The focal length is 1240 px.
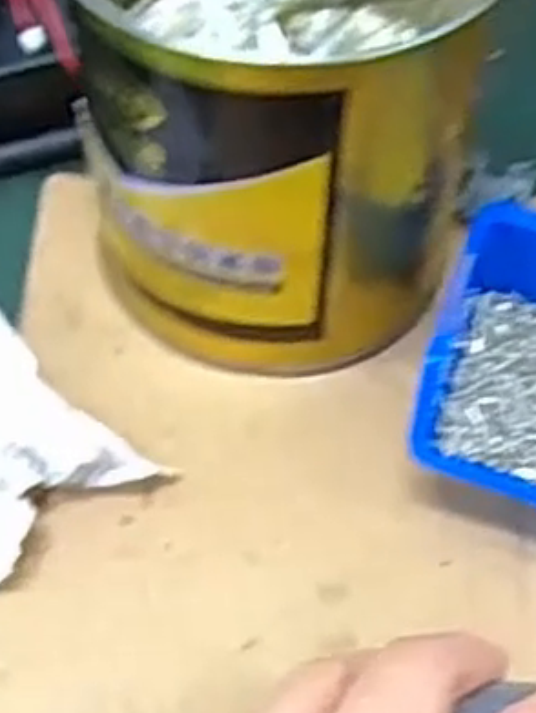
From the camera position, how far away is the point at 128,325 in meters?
0.41

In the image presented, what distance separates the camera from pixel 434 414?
37.2 centimetres

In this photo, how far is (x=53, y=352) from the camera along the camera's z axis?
40.1 centimetres

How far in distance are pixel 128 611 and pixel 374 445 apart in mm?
92

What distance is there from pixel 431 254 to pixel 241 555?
11.3 cm

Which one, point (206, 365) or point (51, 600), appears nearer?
point (51, 600)

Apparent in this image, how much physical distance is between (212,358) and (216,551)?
0.07 m

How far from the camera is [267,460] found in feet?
1.25

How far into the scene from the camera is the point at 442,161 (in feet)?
1.21

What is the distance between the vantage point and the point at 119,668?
345mm

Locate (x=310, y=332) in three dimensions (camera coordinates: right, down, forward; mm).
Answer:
(13, -7, 384)

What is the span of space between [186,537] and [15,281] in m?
0.11

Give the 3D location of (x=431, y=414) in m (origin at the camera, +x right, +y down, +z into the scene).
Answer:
(0.047, 0.017, 0.362)

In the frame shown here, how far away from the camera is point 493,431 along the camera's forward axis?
0.38 m

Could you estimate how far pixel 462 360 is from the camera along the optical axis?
38.5 centimetres

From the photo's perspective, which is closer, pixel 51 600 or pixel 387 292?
pixel 51 600

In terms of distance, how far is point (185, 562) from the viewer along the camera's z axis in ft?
1.19

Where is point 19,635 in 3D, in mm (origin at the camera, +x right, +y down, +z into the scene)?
(-71, 80, 350)

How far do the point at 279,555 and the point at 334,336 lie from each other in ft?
0.23
